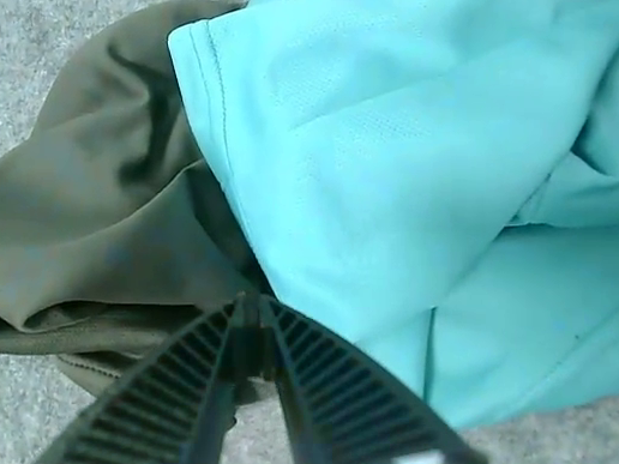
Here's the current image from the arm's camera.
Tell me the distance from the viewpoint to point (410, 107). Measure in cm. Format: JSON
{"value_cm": 17.9}

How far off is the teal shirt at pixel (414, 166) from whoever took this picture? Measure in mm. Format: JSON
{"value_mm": 177}

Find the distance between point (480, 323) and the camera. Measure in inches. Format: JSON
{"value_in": 7.8}

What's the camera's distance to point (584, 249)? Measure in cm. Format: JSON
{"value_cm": 19.0}

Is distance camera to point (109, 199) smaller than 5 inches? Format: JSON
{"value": false}

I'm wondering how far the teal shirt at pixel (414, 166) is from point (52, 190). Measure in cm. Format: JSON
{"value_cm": 13.0}

